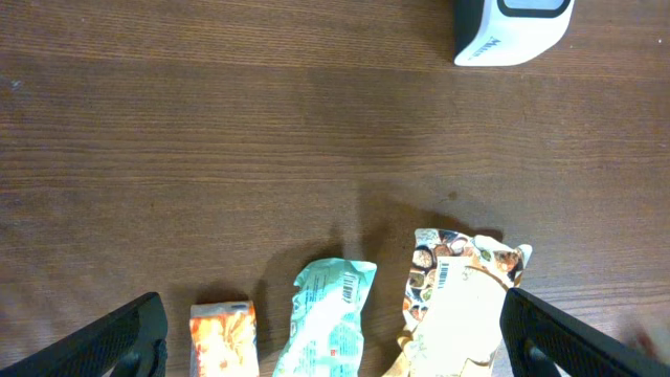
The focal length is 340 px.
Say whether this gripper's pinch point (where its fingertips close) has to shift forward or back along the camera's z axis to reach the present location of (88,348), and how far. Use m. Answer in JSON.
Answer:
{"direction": "back", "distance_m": 0.029}

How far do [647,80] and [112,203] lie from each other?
586 millimetres

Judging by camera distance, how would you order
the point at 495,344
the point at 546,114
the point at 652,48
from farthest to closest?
the point at 652,48 > the point at 546,114 > the point at 495,344

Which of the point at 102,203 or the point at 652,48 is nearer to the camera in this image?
the point at 102,203

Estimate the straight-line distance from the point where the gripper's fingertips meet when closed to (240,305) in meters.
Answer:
0.222

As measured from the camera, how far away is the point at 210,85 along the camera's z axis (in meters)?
0.291

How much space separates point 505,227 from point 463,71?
0.171m

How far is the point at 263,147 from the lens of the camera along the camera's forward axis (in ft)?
0.994

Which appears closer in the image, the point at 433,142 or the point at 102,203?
the point at 102,203

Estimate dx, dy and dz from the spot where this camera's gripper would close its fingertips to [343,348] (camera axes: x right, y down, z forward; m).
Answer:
(0.008, 0.103, 0.196)

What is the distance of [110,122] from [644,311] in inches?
24.32

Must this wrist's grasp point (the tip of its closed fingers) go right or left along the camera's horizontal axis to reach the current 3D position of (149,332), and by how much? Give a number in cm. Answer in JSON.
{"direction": "left", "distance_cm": 4.7}

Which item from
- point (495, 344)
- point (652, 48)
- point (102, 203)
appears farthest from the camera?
point (652, 48)

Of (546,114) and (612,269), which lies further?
(612,269)

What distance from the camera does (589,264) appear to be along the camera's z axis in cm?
39.4

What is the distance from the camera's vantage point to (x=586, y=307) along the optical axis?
1.298ft

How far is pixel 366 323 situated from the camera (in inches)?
13.14

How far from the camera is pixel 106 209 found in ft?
0.906

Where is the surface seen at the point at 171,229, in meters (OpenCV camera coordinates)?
(-0.141, 0.035, 0.288)

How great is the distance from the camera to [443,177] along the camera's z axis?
0.345m

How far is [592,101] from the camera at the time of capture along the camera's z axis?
384 millimetres

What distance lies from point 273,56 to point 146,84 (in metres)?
0.109

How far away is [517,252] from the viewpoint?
344 mm

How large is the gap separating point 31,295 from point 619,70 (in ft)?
2.051

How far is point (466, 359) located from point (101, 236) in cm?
34.4

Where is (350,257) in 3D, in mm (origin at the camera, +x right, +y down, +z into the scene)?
(13, 65, 326)

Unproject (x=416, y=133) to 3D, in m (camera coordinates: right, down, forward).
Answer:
(0.079, -0.055, 0.336)
